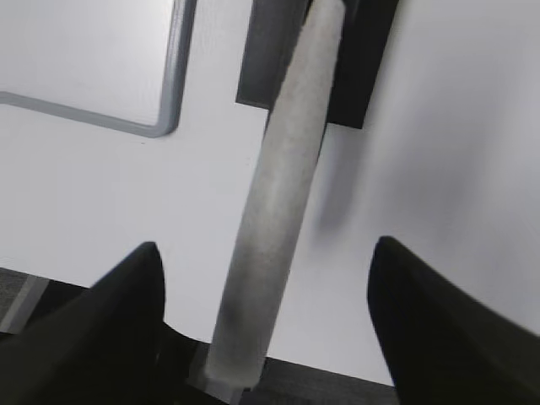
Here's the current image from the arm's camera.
Input: To have my jaws aim straight at the blade @ 278,195, which way in my camera view: up or down?
A. down
B. up
Output: B. up
Input: Can you tell me the distance from the gripper's fingers to the knife holder @ 364,67?
A. 15.6 centimeters
B. 10.2 centimeters
Output: A. 15.6 centimeters
